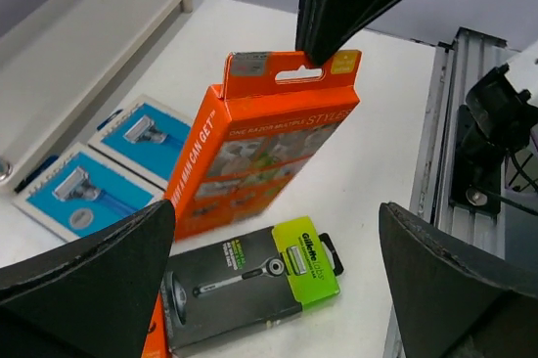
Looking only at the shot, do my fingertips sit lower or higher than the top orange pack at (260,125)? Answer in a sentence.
The fingertips are lower in the shot.
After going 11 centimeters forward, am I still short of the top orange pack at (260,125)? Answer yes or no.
No.
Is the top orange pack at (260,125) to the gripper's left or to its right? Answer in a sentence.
Compared with the jaws, the top orange pack at (260,125) is off to the left.
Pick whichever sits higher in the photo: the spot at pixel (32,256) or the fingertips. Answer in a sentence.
The fingertips are higher in the photo.
